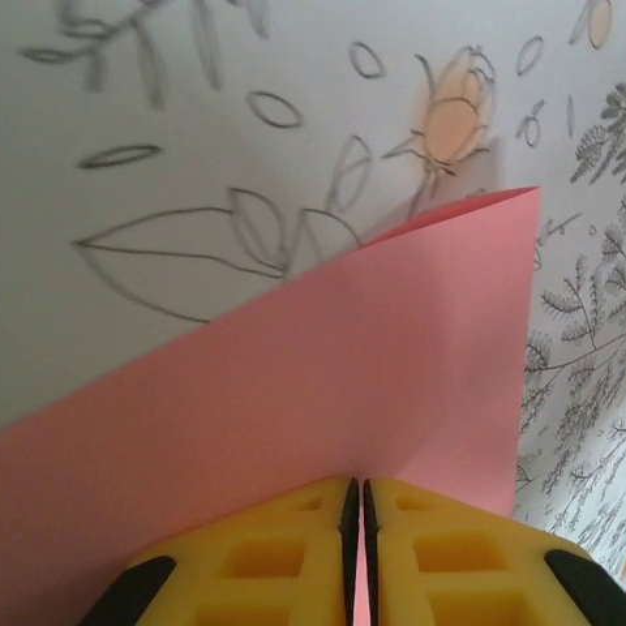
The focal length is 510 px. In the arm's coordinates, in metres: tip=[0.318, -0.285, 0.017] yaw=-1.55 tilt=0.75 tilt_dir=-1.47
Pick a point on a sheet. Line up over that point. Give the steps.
Sheet: pixel (359, 352)
Going straight down, the gripper lands at: (352, 494)
Error right in the image: about 0.001 m
Error up in the image: about 0.031 m
Image right, in the arm's axes = (cos(yaw), sin(yaw)) = (cos(-1.55), sin(-1.55)) = (0.021, -1.000)
Image up, in the arm's axes = (-sin(yaw), cos(yaw)) = (1.000, 0.021)
Move = error right * image right + error up * image up = 0.001 * (0.021, -1.000) + 0.031 * (1.000, 0.021) = (0.031, 0.000) m
New position = tip + move = (0.318, -0.285) + (0.031, 0.000) = (0.349, -0.285) m
Length of the move = sqrt(0.031^2 + 0.000^2) = 0.031 m
Lined up already (within 0.02 m)? 0.031 >= 0.02, so no
